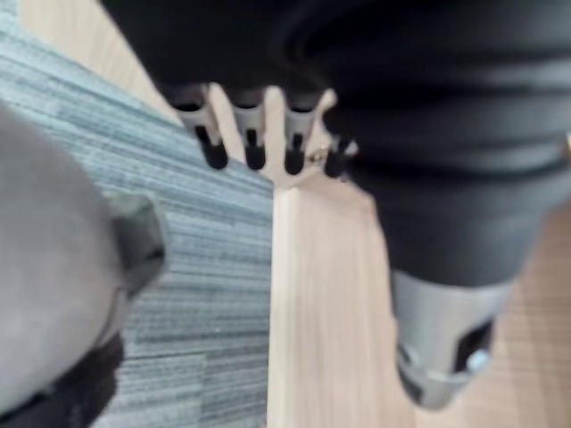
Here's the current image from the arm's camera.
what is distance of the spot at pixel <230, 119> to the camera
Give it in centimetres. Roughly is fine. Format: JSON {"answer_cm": 39}
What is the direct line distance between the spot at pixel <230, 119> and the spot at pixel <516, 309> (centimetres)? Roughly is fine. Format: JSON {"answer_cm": 59}
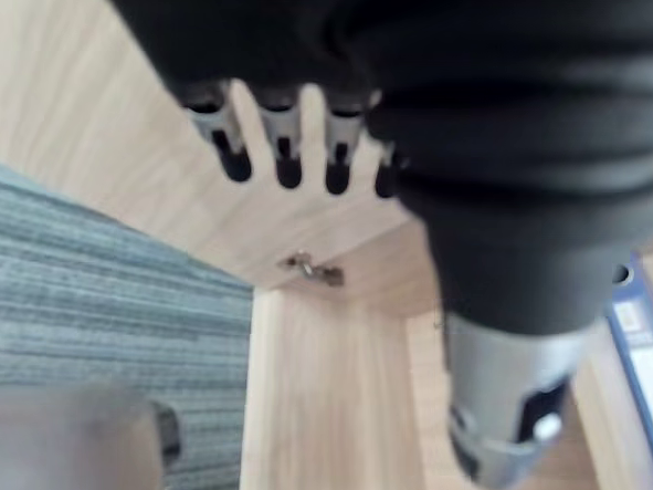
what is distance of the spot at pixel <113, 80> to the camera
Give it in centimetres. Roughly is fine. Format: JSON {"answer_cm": 26}
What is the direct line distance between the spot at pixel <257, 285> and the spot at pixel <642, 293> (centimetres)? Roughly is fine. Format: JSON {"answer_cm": 47}
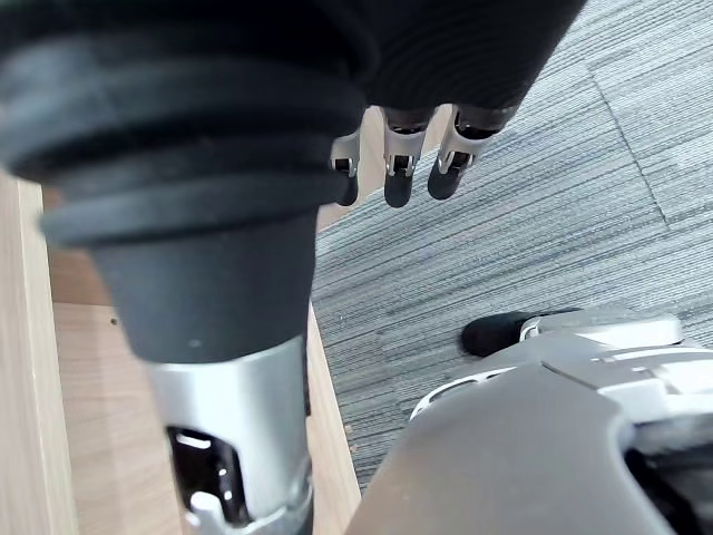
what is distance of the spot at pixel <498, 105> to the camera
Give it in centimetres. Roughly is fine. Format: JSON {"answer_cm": 9}
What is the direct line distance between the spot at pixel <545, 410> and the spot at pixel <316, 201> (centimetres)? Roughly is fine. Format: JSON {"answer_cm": 9}
